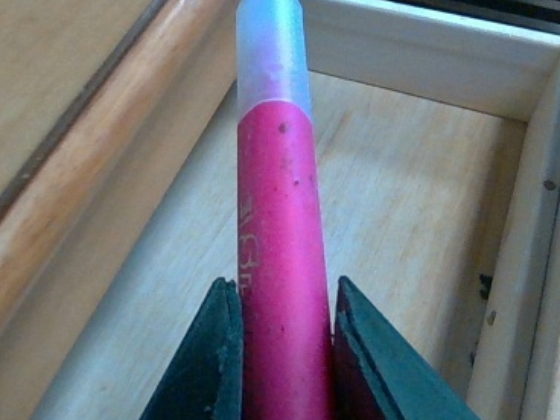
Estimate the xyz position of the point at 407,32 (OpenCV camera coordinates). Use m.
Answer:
(0.081, -0.114, 0.395)

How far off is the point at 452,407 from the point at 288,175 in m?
0.050

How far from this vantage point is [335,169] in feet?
1.335

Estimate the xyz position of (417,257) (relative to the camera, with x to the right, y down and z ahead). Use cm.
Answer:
(8.0, 2.8, 37.0)

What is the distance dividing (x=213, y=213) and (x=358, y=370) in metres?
0.324

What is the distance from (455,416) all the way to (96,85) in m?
0.154

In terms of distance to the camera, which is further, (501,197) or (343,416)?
(501,197)

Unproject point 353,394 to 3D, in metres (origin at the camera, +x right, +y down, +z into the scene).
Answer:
(0.009, 0.024, 0.080)

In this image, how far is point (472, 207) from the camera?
388 millimetres

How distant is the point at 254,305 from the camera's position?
0.312ft

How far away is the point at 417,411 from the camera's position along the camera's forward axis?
0.070 m

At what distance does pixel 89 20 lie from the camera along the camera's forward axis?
0.207 m

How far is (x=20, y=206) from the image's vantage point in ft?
0.546

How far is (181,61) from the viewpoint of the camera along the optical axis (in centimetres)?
20.9

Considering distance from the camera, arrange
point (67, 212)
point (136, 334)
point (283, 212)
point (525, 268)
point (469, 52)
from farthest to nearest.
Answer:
point (469, 52) → point (136, 334) → point (525, 268) → point (67, 212) → point (283, 212)

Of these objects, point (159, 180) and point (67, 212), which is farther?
point (159, 180)

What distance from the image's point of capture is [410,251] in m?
0.372

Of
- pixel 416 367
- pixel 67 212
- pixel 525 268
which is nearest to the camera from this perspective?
pixel 416 367

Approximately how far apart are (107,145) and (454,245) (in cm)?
24.8

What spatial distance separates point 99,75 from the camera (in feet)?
0.622

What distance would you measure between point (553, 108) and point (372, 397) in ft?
1.033

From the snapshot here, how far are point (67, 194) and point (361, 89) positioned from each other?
1.003 ft
